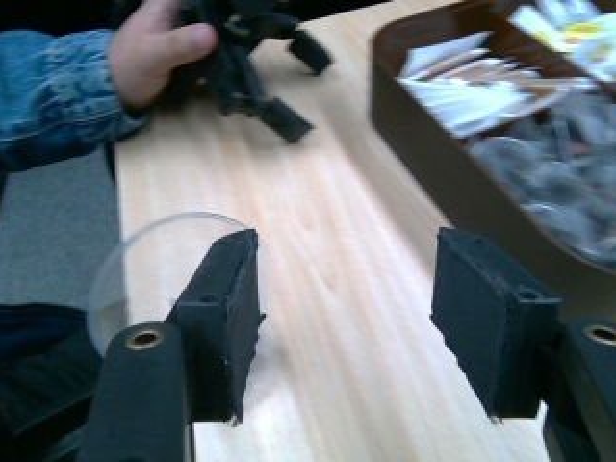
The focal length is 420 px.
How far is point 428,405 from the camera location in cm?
21.2

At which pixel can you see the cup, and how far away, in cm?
(149, 260), 18.3 cm

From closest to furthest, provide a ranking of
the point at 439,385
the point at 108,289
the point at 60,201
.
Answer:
the point at 108,289 < the point at 439,385 < the point at 60,201

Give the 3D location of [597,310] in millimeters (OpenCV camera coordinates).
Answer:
(142, 39, 202)

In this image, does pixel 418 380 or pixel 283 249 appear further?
pixel 283 249

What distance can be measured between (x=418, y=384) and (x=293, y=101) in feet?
0.84

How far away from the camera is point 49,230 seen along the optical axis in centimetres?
117.3

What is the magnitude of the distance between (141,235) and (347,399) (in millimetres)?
131

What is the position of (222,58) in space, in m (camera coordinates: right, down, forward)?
(-0.060, -0.121, 0.294)

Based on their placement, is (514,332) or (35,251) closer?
(514,332)

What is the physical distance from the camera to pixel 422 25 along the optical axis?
32.4 cm

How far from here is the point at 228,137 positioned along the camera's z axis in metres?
0.35

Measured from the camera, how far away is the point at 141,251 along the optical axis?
0.587 ft

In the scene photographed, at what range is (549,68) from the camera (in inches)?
12.03

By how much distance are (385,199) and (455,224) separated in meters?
0.05

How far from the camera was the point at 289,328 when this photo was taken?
24.3cm

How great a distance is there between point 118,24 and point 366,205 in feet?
0.83

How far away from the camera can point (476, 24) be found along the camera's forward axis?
0.34 metres
